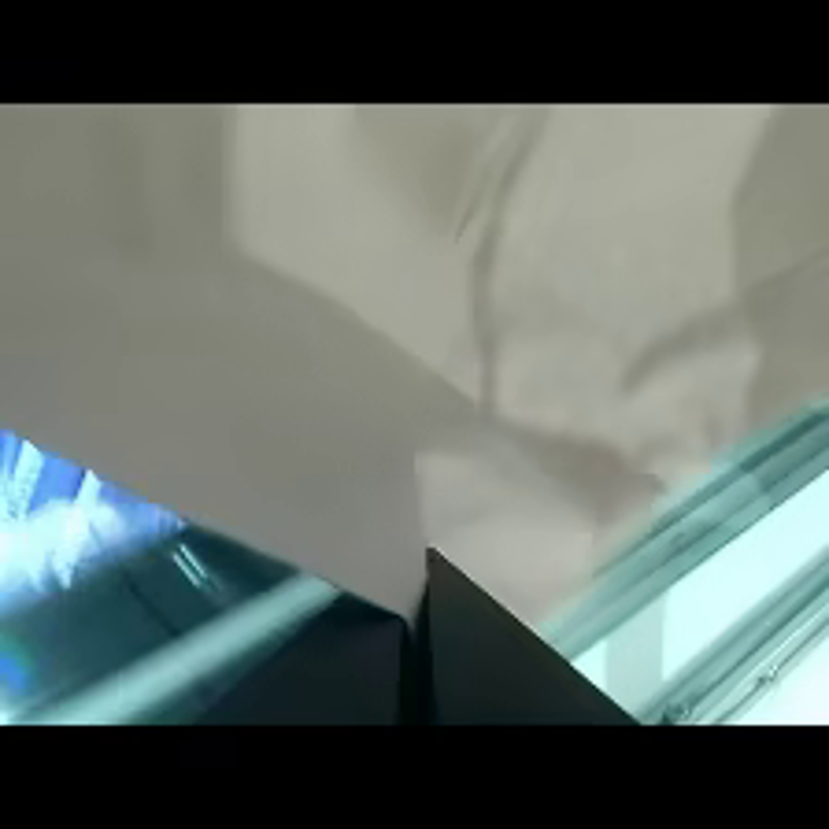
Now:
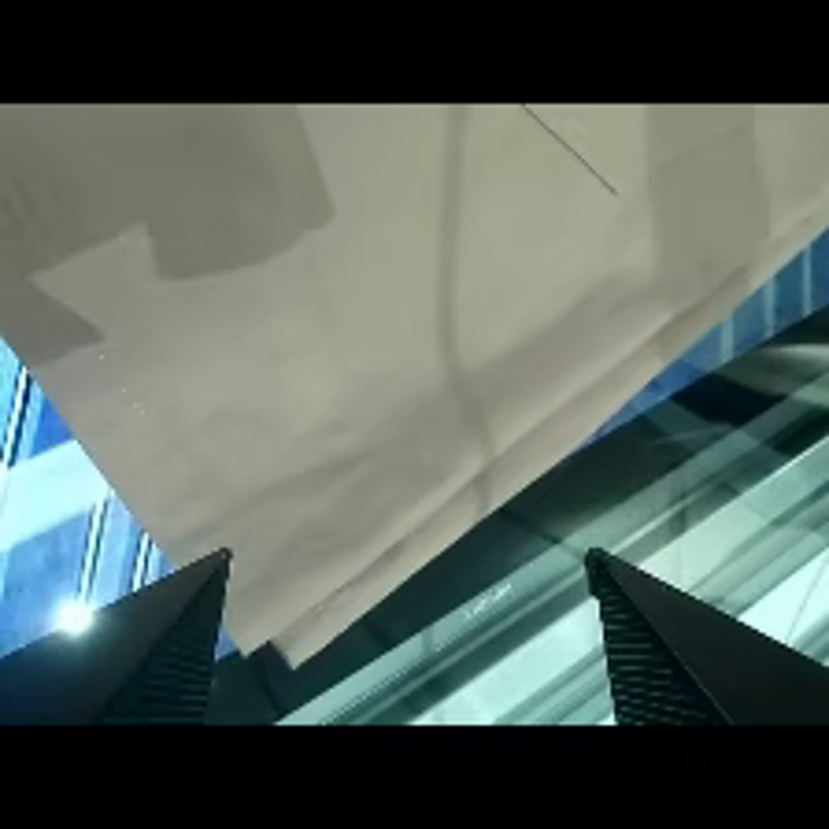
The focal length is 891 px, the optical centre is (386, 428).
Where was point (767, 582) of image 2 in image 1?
[752, 512]
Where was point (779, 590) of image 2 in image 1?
[763, 522]
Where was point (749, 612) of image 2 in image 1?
[736, 542]
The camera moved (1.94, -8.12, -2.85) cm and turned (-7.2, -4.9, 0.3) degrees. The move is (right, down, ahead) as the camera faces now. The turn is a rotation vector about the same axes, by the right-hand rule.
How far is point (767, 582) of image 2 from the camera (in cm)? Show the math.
Match in image 1: (752, 512)
Lens distortion: small
Corrected for the turn = (752, 512) rotated by (7.2, 4.9, -0.3) degrees = (843, 399)
Disparity in y = 399 - 582 = -183 px
Pixels from centre = 399 - 428 = -29 px
Depth = (focal length * move down - pixels from centre * move ahead) / disparity = (891 * (-8.12) - (-29) * (-2.85)) / (-183) = (-7234.92 - 82.65) / (-183) = -7317.57 / (-183) = 40.0 cm
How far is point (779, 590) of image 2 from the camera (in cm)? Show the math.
Match in image 1: (763, 522)
Lens distortion: small
Corrected for the turn = (763, 522) rotated by (7.2, 4.9, -0.3) degrees = (854, 409)
Disparity in y = 409 - 590 = -181 px
Pixels from centre = 409 - 428 = -19 px
Depth = (focal length * move down - pixels from centre * move ahead) / disparity = (891 * (-8.12) - (-19) * (-2.85)) / (-181) = (-7234.92 - 54.15) / (-181) = -7289.07 / (-181) = 40.3 cm
